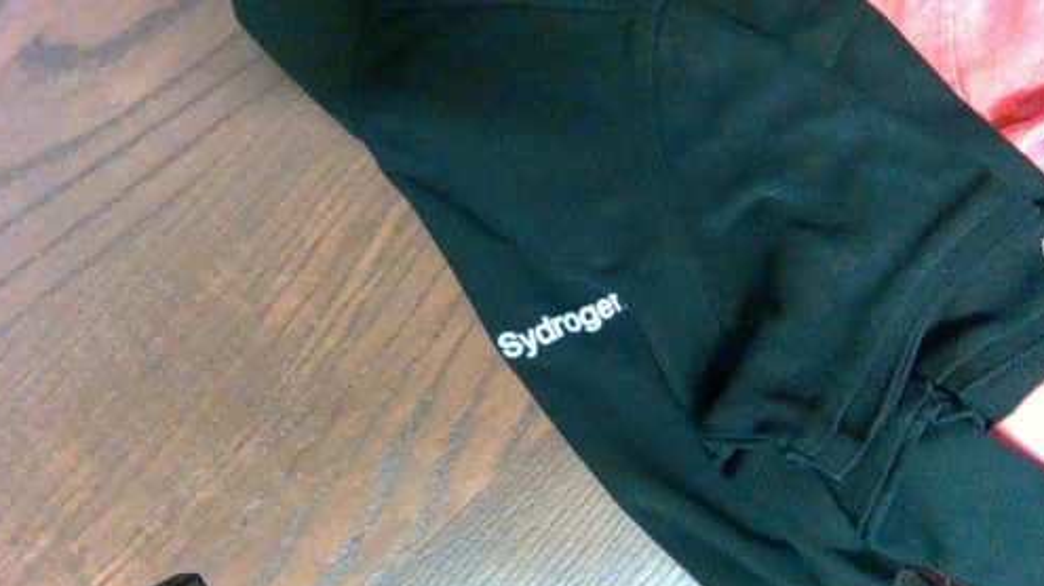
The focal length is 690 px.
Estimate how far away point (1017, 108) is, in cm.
29.8
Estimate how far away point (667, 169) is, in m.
0.30
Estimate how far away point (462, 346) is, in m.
0.31
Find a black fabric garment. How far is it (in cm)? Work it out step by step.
Pixel: (783, 275)
Endpoints: (605, 484), (970, 113)
Apparent size = sqrt((970 - 605)**2 + (484 - 113)**2) = 520 px
True size ~ 22.2 cm
Depth = focal length * true size / apparent size = 690 * 22.2 / 520 = 29.5 cm
